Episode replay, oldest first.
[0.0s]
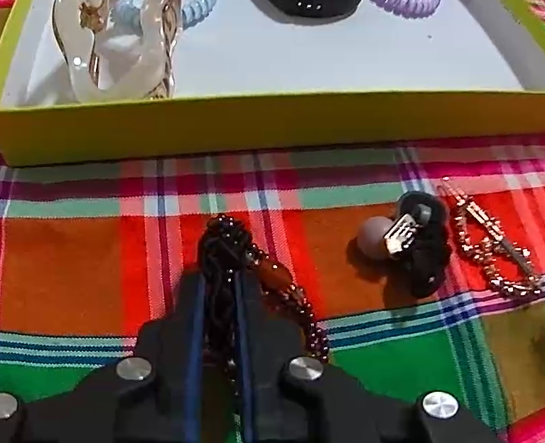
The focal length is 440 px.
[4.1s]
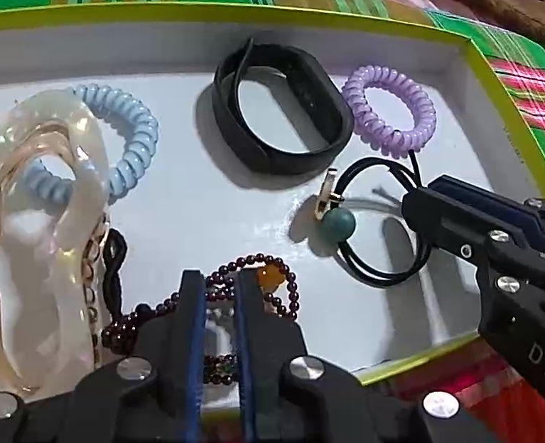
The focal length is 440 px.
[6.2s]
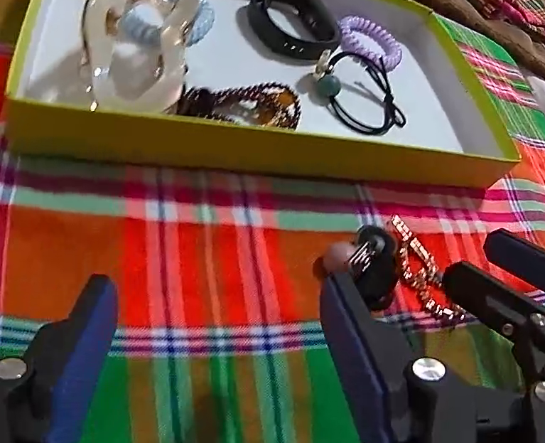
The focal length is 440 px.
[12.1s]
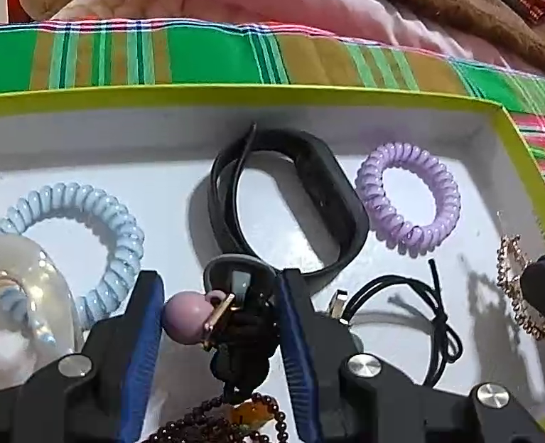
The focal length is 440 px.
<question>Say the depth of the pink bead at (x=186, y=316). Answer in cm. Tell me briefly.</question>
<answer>Approximately 11.3 cm.</answer>
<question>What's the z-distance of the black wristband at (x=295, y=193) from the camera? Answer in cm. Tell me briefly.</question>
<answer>It's roughly 17.7 cm from the lens.</answer>
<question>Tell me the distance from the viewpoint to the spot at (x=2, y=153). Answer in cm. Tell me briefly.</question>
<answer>Maybe 14.2 cm.</answer>
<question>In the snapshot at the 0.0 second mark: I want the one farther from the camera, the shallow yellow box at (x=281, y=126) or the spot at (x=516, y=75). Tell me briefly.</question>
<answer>The spot at (x=516, y=75).</answer>
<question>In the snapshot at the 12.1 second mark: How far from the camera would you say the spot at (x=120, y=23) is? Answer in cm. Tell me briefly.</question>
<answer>19.4 cm or so.</answer>
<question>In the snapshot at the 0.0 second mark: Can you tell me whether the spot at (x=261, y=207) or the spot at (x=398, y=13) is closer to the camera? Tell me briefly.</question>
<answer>The spot at (x=261, y=207) is closer to the camera.</answer>
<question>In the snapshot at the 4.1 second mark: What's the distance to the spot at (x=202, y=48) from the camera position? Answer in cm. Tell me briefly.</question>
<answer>About 18.0 cm from the camera.</answer>
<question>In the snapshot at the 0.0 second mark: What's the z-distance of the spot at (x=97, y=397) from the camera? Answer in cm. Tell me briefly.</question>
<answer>Roughly 7.1 cm from the viewpoint.</answer>
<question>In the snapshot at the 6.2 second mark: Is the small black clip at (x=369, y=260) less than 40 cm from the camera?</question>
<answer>yes</answer>
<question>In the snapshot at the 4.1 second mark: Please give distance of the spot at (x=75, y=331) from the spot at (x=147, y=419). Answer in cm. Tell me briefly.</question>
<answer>My estimate is 3.5 cm.</answer>
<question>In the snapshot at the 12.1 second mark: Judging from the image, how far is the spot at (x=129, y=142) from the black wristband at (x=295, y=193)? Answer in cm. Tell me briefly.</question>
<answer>Best guess: 6.8 cm.</answer>
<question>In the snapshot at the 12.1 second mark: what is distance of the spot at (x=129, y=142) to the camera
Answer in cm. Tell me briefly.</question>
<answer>The camera is 15.8 cm from the spot at (x=129, y=142).</answer>
